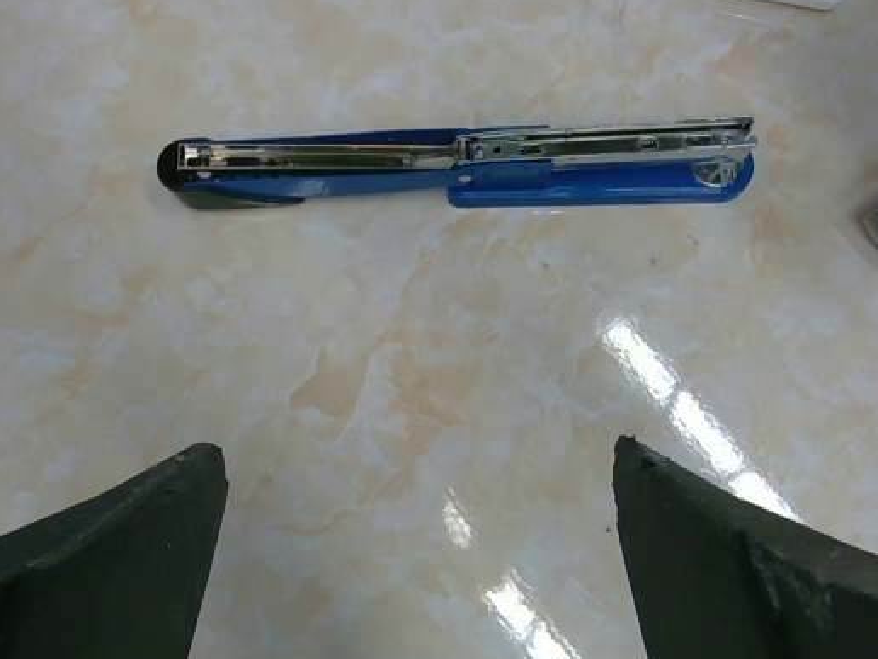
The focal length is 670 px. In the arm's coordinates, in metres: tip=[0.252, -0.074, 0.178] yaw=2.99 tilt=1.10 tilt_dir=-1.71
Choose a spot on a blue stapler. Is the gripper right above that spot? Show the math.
Blue stapler: at (691, 160)
Where the gripper would land: (424, 496)
Offset right in the image: about 0.128 m
Offset up in the image: about 0.157 m
Image right, in the arm's axes = (cos(yaw), sin(yaw)) = (cos(2.99), sin(2.99)) = (-0.989, 0.151)
Image up, in the arm's axes = (-sin(yaw), cos(yaw)) = (-0.151, -0.989)
Move = offset right * image right + offset up * image up = 0.128 * (-0.989, 0.151) + 0.157 * (-0.151, -0.989) = (-0.150, -0.136) m
Target = tip + move = (0.252, -0.074) + (-0.150, -0.136) = (0.102, -0.210) m
Distance to move = sqrt((-0.150)^2 + (-0.136)^2) = 0.202 m
Lined up (within 0.02 m)? 0.202 >= 0.02, so no
